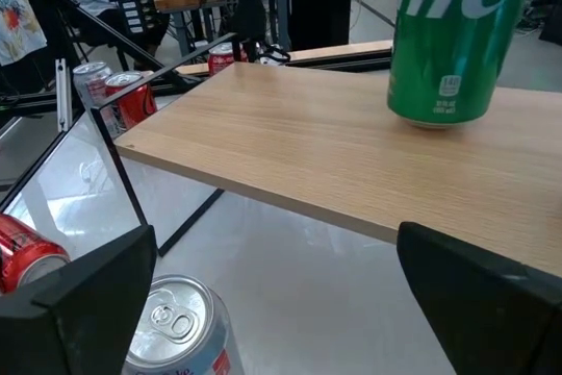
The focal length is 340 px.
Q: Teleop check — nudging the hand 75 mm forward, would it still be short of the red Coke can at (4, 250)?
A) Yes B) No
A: A
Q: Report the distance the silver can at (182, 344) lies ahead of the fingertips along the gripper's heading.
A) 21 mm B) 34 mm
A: B
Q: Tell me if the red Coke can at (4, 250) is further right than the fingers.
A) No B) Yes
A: A
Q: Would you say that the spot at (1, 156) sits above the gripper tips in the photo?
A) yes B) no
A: A
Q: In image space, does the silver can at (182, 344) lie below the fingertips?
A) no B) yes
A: B
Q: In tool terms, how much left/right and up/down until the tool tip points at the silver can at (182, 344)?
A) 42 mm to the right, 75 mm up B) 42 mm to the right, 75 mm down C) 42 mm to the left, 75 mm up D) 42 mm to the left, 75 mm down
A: D
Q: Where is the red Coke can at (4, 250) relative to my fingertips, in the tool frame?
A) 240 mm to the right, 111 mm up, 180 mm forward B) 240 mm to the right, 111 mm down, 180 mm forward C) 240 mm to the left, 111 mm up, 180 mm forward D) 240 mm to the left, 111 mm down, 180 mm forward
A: D
